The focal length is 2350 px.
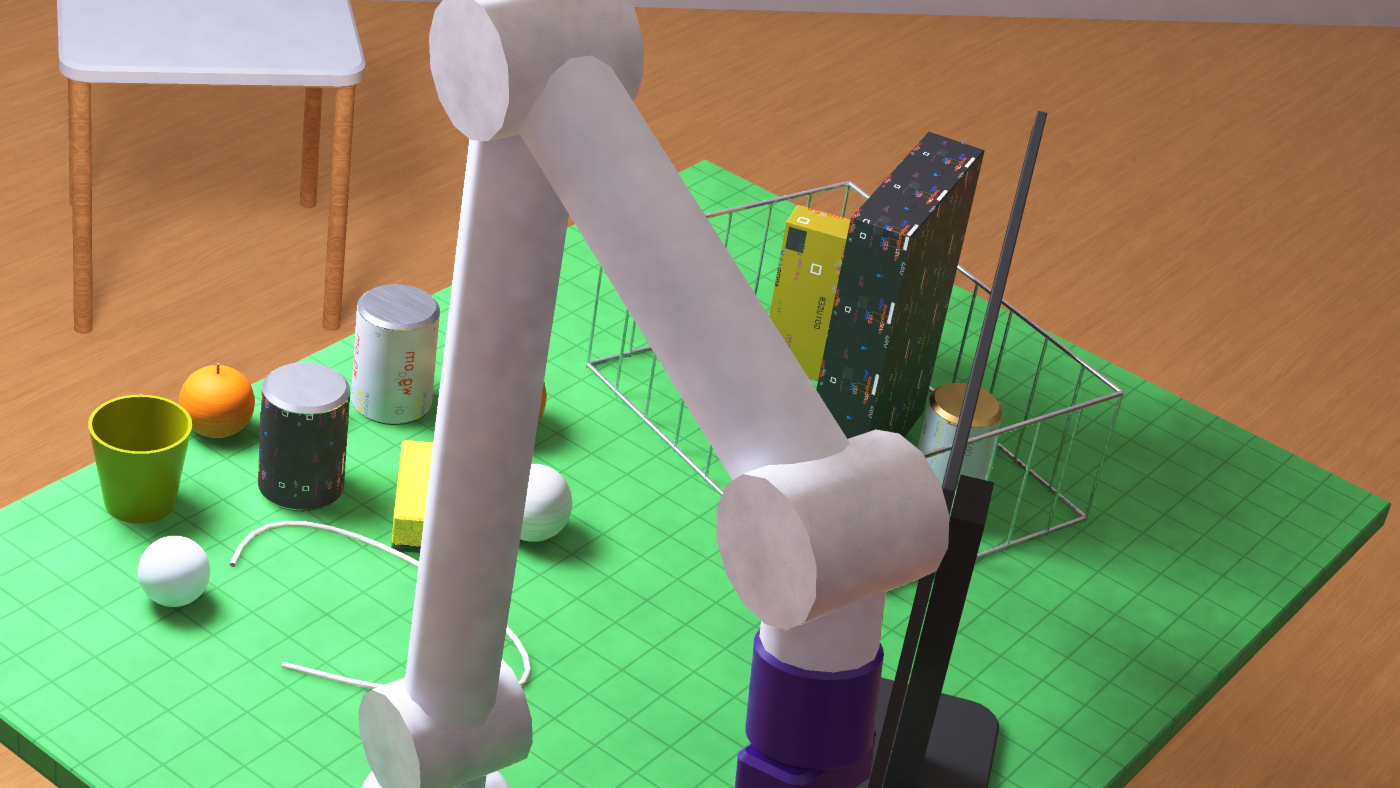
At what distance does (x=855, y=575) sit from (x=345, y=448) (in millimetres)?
881

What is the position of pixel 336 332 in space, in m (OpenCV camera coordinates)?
(-0.574, -0.097, 3.709)

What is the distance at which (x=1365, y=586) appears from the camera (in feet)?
11.579

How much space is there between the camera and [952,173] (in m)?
2.073

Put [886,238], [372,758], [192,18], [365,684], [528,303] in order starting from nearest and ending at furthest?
[528,303]
[372,758]
[365,684]
[886,238]
[192,18]

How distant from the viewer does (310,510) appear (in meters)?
2.018

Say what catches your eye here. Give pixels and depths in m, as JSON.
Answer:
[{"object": "can", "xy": [303, 436], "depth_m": 1.969}]

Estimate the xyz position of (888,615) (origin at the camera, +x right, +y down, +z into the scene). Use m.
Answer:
(0.161, 0.190, 2.013)

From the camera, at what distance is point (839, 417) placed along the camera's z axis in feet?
6.844

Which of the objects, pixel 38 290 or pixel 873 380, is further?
pixel 38 290

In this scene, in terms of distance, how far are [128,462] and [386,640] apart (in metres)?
0.260

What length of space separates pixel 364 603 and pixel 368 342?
274mm

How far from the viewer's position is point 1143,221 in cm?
438.9

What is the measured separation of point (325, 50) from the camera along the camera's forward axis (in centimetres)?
349.6

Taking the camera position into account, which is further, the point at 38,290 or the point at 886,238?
the point at 38,290

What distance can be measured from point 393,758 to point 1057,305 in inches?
103.06

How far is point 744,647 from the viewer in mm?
1951

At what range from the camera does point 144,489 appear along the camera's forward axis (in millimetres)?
1949
